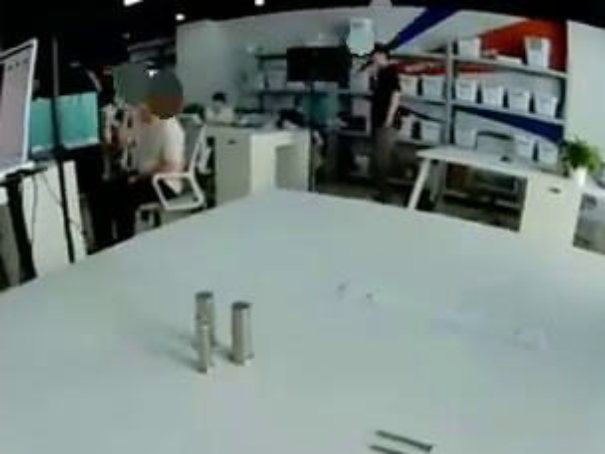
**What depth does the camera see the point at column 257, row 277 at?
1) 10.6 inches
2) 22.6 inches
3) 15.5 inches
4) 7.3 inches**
2

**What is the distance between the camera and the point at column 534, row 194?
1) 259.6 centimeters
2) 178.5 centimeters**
1

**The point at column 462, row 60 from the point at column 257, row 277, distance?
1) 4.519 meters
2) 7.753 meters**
1

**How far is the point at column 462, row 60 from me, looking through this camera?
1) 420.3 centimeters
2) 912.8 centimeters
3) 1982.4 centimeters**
1

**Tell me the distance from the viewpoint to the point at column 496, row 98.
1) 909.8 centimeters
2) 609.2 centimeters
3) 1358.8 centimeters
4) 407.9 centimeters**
4

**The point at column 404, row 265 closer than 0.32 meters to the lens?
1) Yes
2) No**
2

